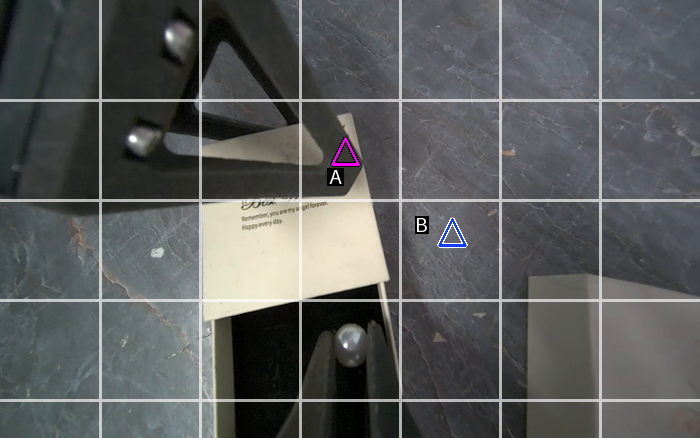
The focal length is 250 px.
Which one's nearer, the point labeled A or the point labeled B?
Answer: The point labeled A, I think.
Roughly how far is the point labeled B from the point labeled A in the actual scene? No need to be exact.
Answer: ~0.08 m
